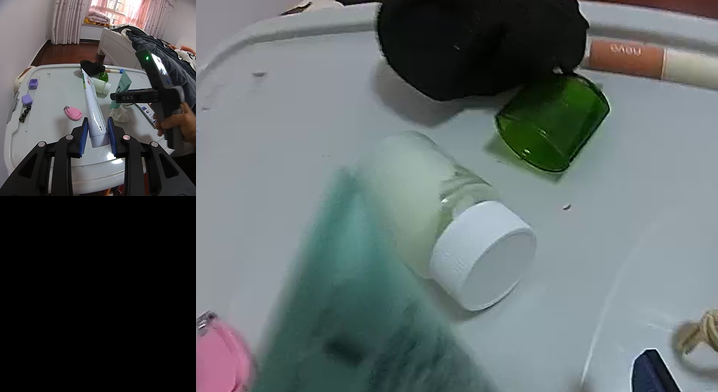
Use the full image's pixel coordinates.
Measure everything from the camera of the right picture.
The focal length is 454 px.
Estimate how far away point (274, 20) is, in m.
0.296
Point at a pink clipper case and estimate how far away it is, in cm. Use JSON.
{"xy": [219, 373], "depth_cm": 16.5}
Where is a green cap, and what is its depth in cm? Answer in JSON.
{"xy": [551, 123], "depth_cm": 18.5}
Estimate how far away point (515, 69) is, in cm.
18.4
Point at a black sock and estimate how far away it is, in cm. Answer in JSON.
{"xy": [482, 42], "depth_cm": 18.1}
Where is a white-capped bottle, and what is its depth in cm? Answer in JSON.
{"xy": [436, 212], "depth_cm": 15.7}
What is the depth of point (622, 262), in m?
0.176
